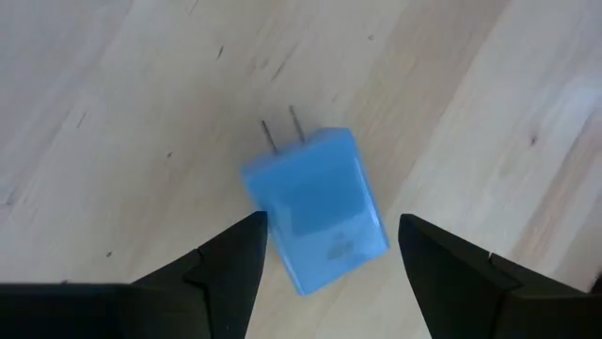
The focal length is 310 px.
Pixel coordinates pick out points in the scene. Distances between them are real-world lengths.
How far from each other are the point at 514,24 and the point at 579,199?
0.127 m

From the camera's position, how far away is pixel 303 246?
11.7 centimetres

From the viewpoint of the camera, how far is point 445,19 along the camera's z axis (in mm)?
150

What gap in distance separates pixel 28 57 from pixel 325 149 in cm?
10.8

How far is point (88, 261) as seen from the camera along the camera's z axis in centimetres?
12.0

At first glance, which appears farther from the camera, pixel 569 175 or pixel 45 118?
pixel 569 175

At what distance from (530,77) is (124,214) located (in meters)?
0.220

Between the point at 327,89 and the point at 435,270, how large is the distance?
89 mm

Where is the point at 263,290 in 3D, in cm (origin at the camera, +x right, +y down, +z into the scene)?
(-1.9, 5.6, 14.5)

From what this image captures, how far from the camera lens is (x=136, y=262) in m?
0.126

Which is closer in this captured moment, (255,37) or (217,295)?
(217,295)

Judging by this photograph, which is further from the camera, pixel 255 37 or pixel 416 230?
pixel 255 37

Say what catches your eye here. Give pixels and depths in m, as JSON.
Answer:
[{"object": "lilac-blue plug adapter", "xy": [316, 209], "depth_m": 0.116}]

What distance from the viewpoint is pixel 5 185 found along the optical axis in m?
0.108

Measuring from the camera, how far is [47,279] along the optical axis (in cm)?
11.7

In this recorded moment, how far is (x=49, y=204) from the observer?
113 mm

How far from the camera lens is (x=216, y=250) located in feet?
0.242

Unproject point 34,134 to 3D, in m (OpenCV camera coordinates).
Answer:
(-0.097, -0.014, 0.108)
